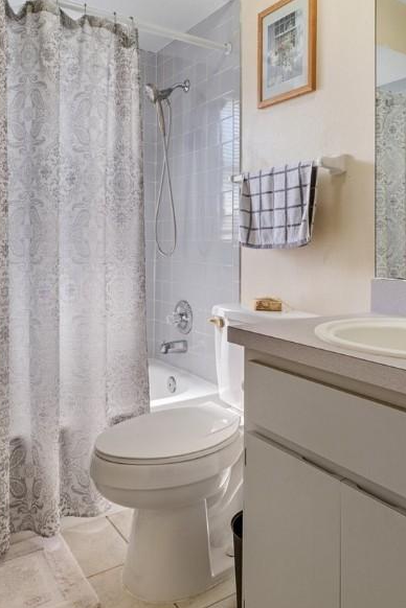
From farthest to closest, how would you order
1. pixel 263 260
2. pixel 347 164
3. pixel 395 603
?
pixel 263 260, pixel 347 164, pixel 395 603

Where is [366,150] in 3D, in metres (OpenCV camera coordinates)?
(0.57, -0.53, 1.62)

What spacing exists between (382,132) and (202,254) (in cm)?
127

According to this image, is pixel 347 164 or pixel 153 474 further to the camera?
pixel 347 164

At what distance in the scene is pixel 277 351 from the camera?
1.04 metres

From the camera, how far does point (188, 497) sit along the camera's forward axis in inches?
57.6

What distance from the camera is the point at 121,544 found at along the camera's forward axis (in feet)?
5.91

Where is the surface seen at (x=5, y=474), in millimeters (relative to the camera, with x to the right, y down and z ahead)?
(-679, 586, 1746)

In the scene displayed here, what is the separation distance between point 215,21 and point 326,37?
35.6 inches

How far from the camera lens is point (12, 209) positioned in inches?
68.9

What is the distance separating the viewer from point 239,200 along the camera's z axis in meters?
2.16

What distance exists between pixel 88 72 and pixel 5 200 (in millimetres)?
613

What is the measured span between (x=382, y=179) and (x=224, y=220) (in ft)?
3.30

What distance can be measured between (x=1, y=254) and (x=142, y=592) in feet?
3.83

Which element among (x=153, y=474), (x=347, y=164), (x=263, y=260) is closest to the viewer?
(x=153, y=474)

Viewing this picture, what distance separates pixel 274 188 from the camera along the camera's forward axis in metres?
1.90

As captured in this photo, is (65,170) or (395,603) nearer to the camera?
(395,603)

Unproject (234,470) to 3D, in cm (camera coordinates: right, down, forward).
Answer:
(12, 63, 189)

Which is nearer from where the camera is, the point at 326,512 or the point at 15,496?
the point at 326,512

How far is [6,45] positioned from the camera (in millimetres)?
1654

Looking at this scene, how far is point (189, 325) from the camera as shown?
2.73 m

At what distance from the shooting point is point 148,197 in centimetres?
309

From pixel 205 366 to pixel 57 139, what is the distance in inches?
53.8
